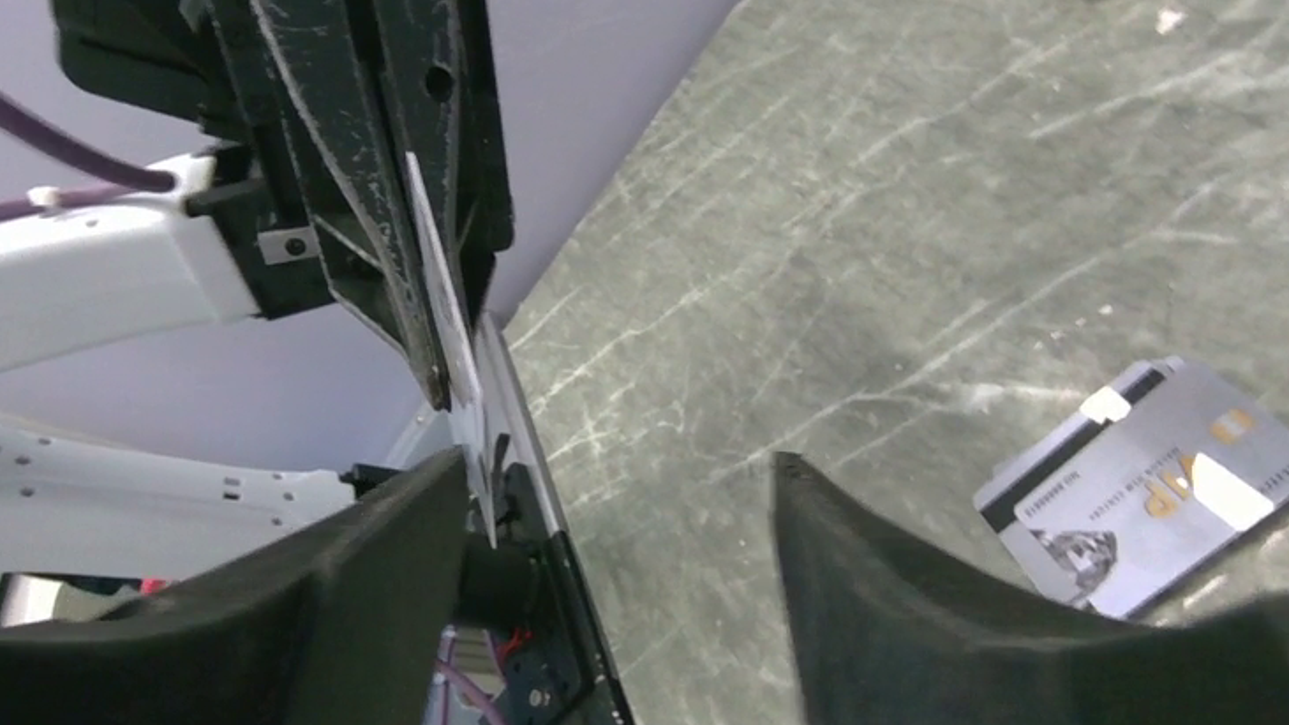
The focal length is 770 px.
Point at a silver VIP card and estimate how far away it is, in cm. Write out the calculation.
Position in the image: (1157, 475)
Opposite edges: (1027, 572), (1253, 402)
Apparent span = sqrt((1253 - 1027)**2 + (572 - 402)**2) = 283 px
Real span ~ 9.6 cm
Distance from the camera = focal length * real span / apparent span = 770 * 9.6 / 283 = 26.1 cm
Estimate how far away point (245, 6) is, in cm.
19.4
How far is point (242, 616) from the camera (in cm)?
7.0
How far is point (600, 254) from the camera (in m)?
0.630
